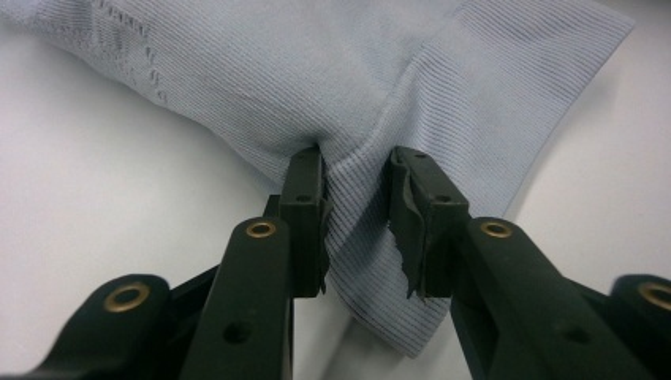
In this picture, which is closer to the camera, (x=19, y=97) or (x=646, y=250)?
(x=646, y=250)

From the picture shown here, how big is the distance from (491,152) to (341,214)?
64 mm

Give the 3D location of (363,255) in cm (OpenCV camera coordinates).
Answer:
(0.8, 1.9, 10.1)

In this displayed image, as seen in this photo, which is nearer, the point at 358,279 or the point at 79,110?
the point at 358,279

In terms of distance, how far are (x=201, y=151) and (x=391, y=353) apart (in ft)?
0.325

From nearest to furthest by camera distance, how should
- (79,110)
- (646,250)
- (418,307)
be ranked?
(418,307)
(646,250)
(79,110)

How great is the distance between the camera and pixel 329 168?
0.100 m

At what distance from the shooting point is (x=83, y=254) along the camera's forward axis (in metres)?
0.114

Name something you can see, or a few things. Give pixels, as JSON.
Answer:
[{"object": "cloth", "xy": [317, 72]}]

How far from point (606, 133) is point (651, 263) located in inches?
2.14

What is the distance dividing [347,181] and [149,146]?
8.6 centimetres

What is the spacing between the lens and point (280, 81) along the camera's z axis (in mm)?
101

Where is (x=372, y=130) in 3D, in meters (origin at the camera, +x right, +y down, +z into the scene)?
(0.011, -0.018, 0.103)

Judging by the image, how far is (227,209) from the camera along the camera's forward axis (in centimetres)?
12.3

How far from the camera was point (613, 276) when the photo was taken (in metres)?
0.114

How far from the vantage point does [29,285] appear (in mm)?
109

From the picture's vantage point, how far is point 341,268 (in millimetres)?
99

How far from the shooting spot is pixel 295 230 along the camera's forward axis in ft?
0.250
